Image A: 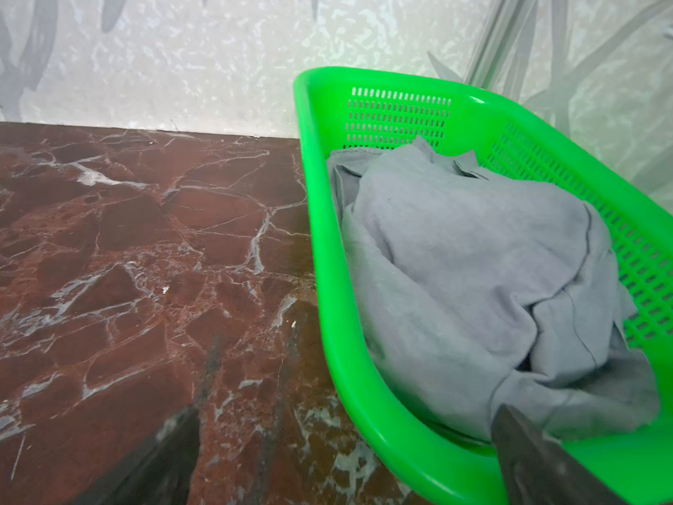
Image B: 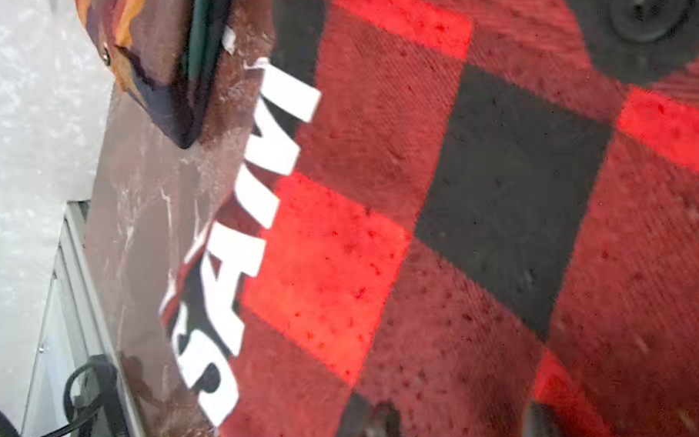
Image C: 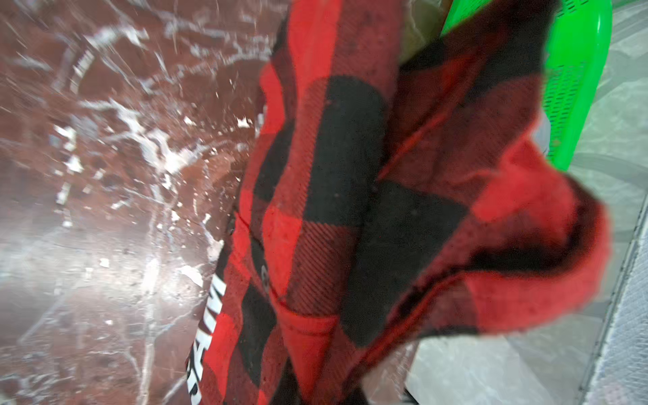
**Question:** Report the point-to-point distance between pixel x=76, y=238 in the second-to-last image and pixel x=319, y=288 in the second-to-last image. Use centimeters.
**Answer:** Estimated: 50.0 cm.

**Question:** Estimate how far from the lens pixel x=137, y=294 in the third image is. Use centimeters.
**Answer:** Estimated at 22.1 cm.

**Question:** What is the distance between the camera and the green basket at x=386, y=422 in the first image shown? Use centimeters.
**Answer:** 9.7 cm, roughly.

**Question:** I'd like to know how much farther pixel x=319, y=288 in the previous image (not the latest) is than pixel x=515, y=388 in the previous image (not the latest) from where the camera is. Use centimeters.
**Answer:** The gap is 4.5 cm.

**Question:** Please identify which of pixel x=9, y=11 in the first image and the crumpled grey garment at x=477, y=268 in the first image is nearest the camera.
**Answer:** That would be the crumpled grey garment at x=477, y=268 in the first image.

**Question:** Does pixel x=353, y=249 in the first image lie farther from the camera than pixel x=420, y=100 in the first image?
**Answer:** No.

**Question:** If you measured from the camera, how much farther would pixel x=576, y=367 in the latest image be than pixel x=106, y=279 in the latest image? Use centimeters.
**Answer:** About 8.7 cm further away.

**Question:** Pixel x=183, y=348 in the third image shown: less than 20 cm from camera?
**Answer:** No.

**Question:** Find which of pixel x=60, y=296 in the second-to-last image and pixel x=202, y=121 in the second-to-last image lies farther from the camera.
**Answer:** Pixel x=60, y=296 in the second-to-last image is deeper.

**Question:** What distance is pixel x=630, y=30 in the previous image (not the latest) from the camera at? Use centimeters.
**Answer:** Somewhere near 7.3 cm.

